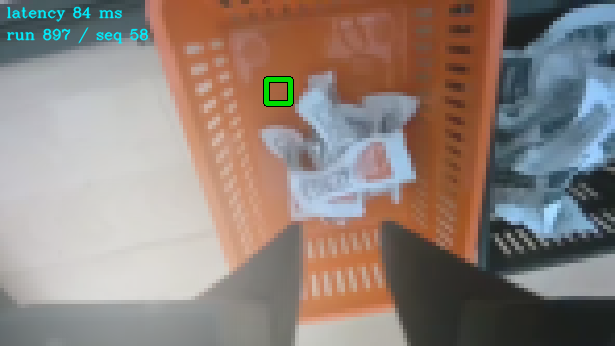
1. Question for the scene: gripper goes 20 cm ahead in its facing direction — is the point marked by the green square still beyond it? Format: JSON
{"value": false}
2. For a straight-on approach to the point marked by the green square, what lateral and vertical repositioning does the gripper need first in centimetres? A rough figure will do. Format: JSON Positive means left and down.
{"left_cm": 3, "down_cm": -4}
